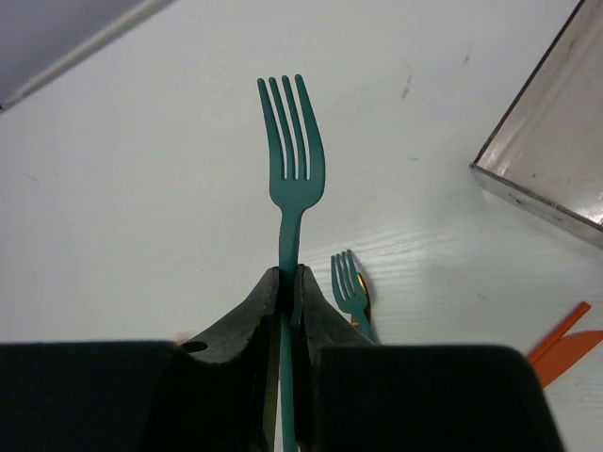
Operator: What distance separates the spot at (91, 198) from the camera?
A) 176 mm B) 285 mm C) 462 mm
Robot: C) 462 mm
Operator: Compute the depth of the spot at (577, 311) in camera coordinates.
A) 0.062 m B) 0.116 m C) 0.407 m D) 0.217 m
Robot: D) 0.217 m
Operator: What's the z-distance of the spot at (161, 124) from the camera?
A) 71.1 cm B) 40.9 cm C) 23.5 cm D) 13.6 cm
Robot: B) 40.9 cm
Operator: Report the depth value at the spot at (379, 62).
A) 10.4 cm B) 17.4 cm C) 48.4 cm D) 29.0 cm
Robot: D) 29.0 cm
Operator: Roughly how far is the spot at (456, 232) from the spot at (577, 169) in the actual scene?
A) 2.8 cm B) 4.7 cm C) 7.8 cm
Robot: C) 7.8 cm
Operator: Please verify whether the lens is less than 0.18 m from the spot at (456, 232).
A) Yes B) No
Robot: B) No
